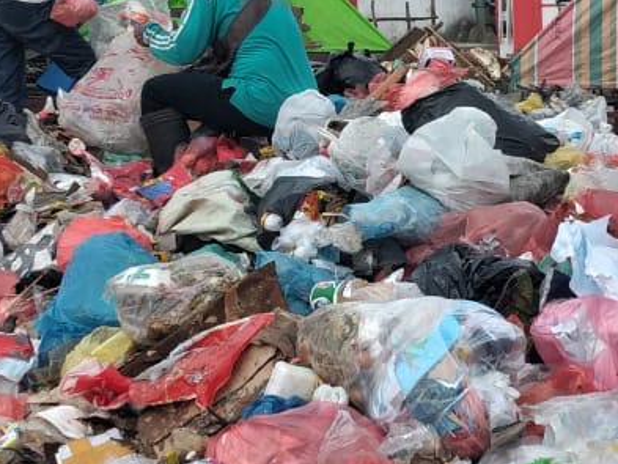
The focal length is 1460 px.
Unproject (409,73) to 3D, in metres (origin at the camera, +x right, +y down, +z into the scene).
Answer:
(0.45, -0.71, 6.56)

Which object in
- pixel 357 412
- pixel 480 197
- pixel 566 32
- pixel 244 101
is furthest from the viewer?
pixel 566 32

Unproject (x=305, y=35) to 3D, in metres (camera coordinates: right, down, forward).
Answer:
(-0.02, -1.27, 9.47)

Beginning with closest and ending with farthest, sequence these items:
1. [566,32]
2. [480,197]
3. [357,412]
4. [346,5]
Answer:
[357,412], [480,197], [566,32], [346,5]

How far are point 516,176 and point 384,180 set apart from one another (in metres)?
0.48

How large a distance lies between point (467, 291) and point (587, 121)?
226cm

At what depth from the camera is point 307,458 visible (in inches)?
144

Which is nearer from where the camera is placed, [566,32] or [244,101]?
[244,101]

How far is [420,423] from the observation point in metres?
3.72

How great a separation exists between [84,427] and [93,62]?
3.50 m

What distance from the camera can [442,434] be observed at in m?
3.68

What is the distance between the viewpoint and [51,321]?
4.79 meters

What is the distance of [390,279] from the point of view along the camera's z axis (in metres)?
4.63

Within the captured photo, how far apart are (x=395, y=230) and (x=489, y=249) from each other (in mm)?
362

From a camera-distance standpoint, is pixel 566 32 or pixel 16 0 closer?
pixel 16 0

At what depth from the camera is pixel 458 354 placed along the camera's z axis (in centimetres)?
389

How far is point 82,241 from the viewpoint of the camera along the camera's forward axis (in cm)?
508

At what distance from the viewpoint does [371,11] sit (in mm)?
22121

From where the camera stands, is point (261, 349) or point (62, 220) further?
point (62, 220)

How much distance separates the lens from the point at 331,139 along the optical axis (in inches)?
227

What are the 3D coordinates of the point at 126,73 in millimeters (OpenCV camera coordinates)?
(-802, -710, 6655)

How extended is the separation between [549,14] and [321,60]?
9.57m

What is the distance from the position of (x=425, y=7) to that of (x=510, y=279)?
19.1 m
